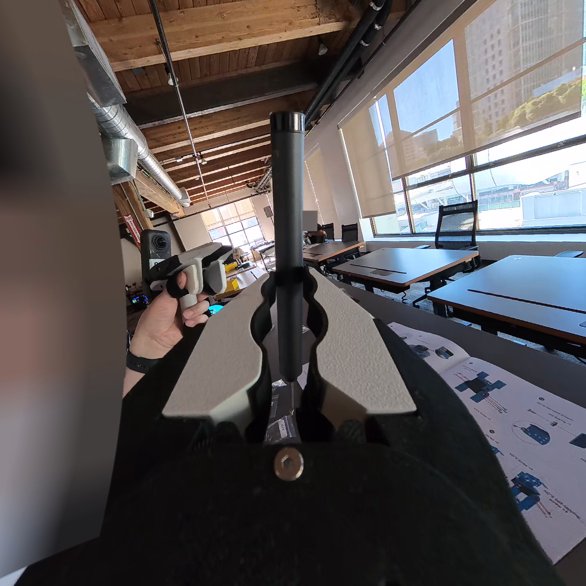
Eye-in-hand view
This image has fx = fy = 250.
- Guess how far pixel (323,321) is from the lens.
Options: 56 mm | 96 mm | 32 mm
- 96 mm
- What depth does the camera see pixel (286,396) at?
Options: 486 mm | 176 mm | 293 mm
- 486 mm
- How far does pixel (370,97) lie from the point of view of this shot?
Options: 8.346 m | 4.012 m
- 4.012 m
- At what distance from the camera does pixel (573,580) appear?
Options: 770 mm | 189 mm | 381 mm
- 189 mm
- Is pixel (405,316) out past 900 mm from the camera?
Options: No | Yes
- No
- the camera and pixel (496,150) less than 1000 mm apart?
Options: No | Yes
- No
